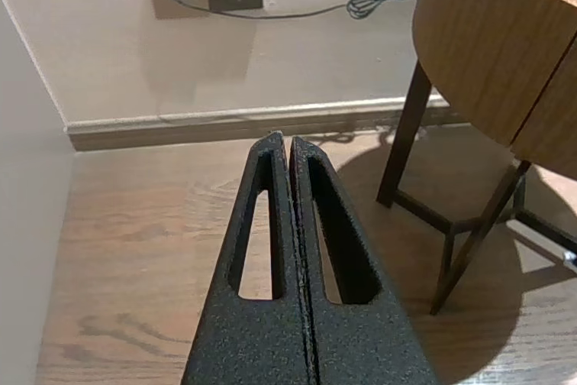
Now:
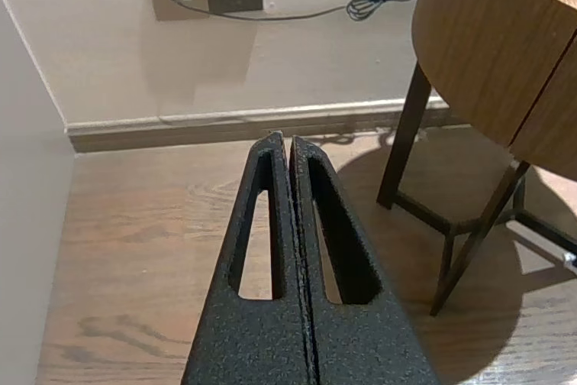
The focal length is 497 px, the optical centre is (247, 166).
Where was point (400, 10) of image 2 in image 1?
[400, 8]
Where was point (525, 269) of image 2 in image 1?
[525, 268]
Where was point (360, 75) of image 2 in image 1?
[360, 73]
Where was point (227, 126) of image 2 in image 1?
[226, 124]
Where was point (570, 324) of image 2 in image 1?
[570, 323]
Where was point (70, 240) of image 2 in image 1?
[70, 239]
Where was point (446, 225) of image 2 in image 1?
[446, 224]
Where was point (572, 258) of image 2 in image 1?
[572, 257]
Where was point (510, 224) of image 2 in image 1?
[510, 223]
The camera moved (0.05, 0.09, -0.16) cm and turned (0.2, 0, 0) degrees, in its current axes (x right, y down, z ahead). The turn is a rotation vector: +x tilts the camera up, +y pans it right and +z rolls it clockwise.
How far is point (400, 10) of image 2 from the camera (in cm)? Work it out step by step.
Same point in image 1: (400, 8)
Lens distortion: small
Without the rotation = (400, 8) rotated by (-0.2, 0, 0) degrees = (400, 10)
Shift in x = 400 − 400 = 0 px, too small to triangulate
Estimated depth ≈ 80.6 cm
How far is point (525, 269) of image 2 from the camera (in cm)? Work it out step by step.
Same point in image 1: (525, 268)
Lens distortion: small
Without the rotation = (525, 268) rotated by (-0.2, 0, 0) degrees = (525, 270)
Shift in y = 270 − 269 = 1 px, too small to triangulate
Estimated depth ≈ 84.2 cm
